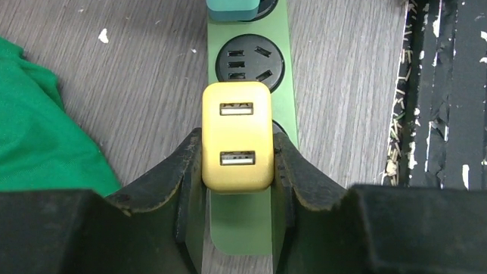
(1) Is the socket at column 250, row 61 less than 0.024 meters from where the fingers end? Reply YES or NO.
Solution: NO
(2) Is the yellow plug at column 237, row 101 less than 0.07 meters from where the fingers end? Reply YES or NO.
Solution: YES
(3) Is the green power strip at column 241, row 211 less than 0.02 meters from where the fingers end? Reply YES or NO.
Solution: NO
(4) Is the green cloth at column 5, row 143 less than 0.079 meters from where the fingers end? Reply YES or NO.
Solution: NO
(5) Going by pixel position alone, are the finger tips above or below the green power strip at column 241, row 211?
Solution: above
